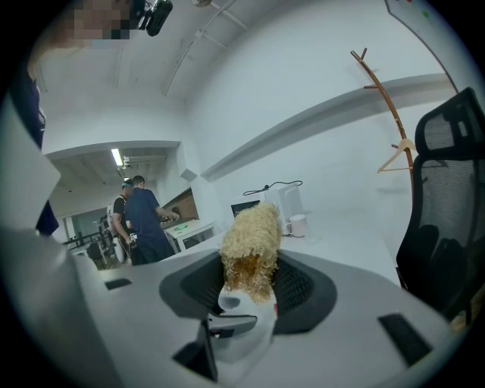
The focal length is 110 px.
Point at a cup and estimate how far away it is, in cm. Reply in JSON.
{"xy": [297, 225], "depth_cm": 50.0}
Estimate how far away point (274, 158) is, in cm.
104.0
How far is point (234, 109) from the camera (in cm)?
107.5
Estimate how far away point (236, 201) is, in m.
0.758
